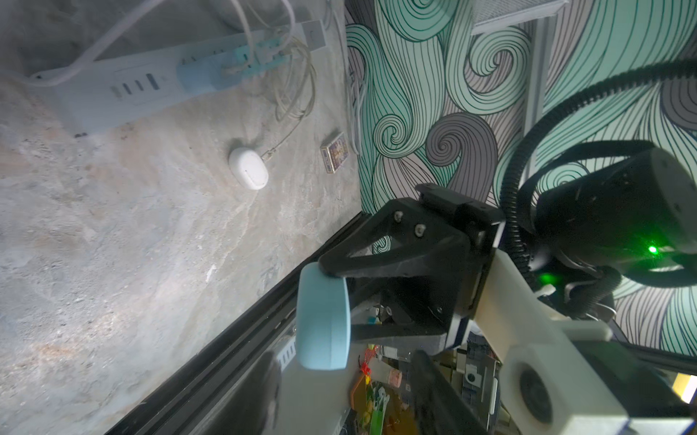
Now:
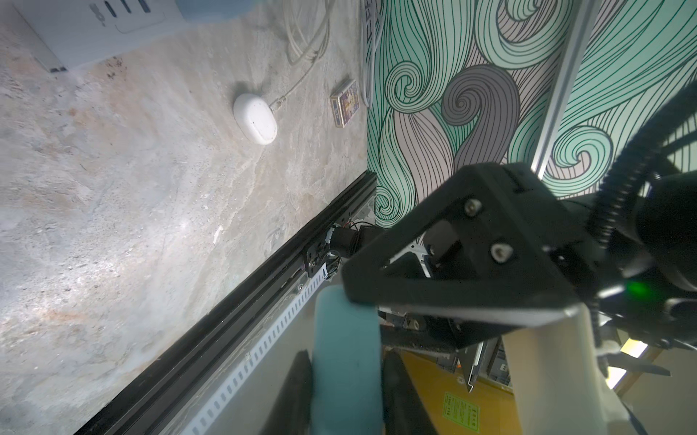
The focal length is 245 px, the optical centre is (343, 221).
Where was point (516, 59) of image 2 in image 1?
[487, 106]
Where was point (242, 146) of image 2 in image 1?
[236, 192]
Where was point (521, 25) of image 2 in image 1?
[486, 79]
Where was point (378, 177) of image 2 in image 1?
hidden
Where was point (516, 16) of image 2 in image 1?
[480, 72]
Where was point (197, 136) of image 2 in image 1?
[194, 184]
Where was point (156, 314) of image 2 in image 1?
[145, 352]
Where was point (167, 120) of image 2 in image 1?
[169, 172]
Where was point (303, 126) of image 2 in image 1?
[295, 173]
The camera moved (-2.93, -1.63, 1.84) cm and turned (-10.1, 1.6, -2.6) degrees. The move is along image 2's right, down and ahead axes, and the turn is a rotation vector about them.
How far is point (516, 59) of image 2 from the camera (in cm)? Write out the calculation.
In image 1: (487, 106)
Lens distortion: small, but non-square pixels can throw off triangulation
Depth ≈ 52.4 cm
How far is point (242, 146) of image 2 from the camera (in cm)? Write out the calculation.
In image 1: (236, 192)
Lens distortion: small
Corrected for the turn = (236, 192) rotated by (10.1, -1.6, 2.6) degrees = (226, 141)
Disparity in x = 226 - 242 = -16 px
Pixels from centre = 226 - 343 = -117 px
Depth = (focal length · move right - pixels from centre · move ahead) / disparity = (245 · (-2.93) - (-117) · 1.84) / (-16) = (-717.85 - (-215.28)) / (-16) = -502.57 / (-16) = 31.4 cm
